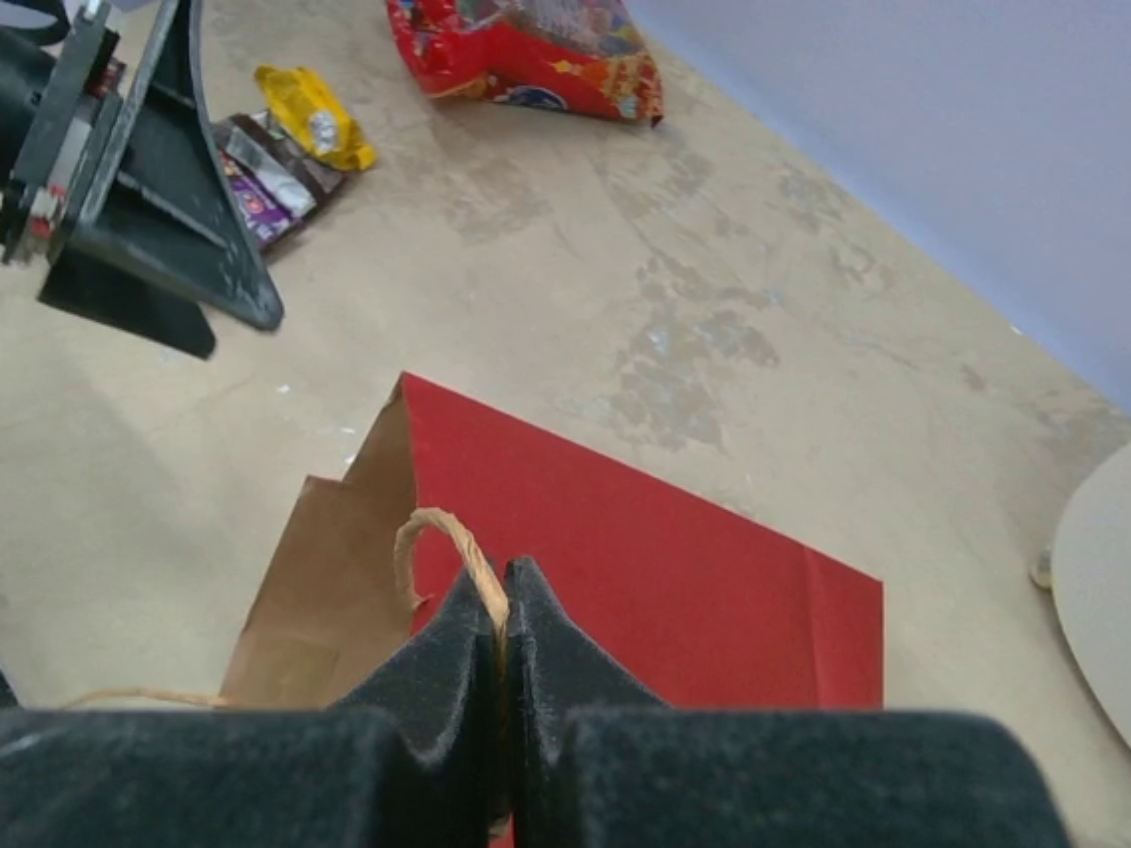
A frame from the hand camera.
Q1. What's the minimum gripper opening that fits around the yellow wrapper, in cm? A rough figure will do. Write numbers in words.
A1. four centimetres

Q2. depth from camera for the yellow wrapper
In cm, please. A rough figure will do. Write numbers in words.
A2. fifty-nine centimetres

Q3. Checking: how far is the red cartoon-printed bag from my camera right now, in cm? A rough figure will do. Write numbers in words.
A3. fifty-nine centimetres

